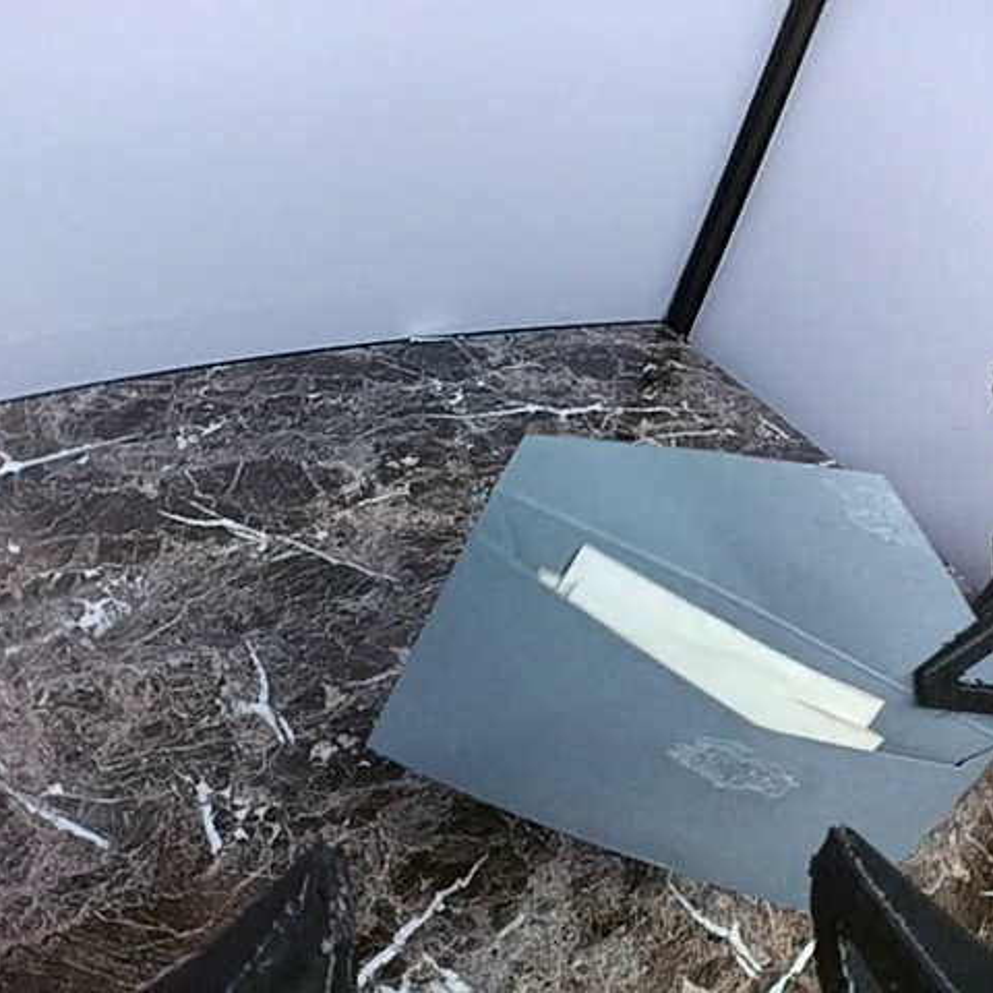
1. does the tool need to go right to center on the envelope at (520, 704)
No.
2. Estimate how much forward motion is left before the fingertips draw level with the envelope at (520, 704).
The envelope at (520, 704) lies ahead of the gripper tips, along the gripper axis, by 115 millimeters.
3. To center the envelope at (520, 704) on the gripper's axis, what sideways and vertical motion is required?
The alignment correction needed for the envelope at (520, 704) in the gripper's frame is 19 millimeters to the left and 65 millimeters down.
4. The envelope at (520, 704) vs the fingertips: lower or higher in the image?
In the image, the envelope at (520, 704) appears higher than the fingertips.
